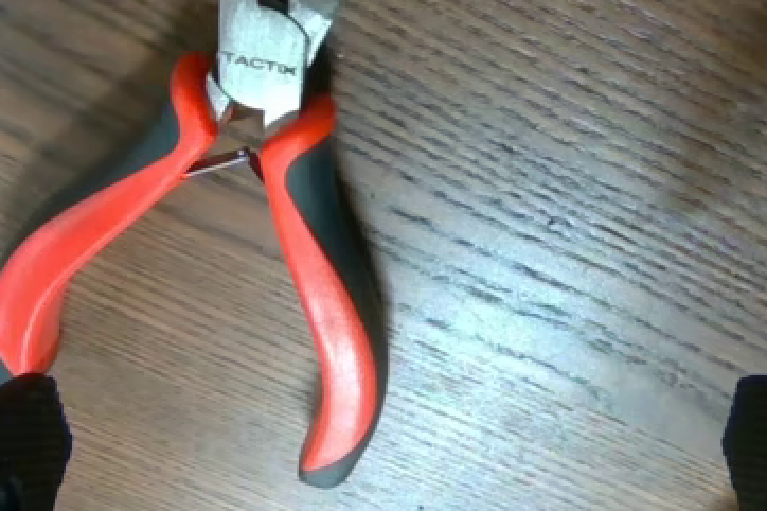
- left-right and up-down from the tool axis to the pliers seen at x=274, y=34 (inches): left by 0.6 and up by 1.9
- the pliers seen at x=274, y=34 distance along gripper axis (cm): 2.0
